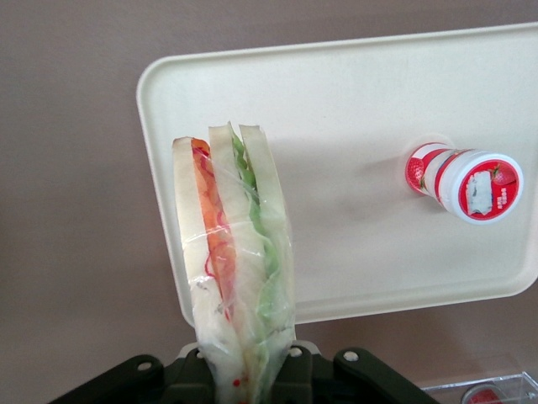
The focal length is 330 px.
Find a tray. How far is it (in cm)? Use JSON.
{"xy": [342, 108], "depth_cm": 28.7}
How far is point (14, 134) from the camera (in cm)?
27.8
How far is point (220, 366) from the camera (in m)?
0.107
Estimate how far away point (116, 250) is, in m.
0.315
